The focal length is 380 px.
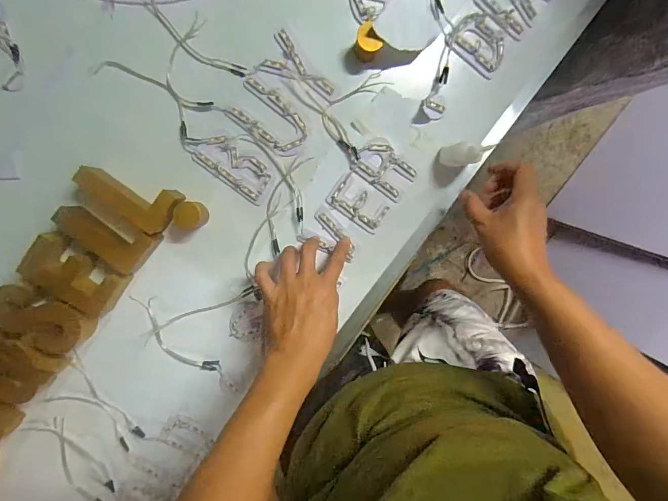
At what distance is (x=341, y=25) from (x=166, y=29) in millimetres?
216

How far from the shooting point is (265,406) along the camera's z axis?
0.382 m

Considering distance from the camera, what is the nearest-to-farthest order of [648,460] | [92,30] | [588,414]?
[648,460], [588,414], [92,30]

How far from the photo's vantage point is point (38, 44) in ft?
1.543

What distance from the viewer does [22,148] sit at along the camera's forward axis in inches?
18.95

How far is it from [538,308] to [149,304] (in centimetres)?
47.7

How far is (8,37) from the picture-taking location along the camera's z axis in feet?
1.534

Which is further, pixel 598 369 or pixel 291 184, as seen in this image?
pixel 291 184

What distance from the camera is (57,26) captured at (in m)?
0.466

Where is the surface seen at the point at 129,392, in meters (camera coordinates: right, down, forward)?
(-0.284, 0.197, 0.534)

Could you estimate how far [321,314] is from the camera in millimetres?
444

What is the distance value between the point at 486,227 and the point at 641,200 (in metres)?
1.089

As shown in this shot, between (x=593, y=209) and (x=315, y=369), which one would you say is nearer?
(x=315, y=369)

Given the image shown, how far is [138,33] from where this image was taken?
0.473 metres

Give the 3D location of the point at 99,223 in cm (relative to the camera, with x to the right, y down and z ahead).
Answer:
(-29.2, -3.3, 48.0)

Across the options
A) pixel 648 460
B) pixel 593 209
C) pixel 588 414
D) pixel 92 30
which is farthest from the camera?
pixel 593 209

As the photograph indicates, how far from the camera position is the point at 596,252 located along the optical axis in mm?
1375

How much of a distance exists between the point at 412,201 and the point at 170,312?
362 mm

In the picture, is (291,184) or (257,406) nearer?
(257,406)

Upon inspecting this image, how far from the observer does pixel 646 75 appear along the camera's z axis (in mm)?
584

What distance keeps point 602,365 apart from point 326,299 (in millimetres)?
278

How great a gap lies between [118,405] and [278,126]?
443 mm

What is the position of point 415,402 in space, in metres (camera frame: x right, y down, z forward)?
(0.093, 0.174, 0.441)
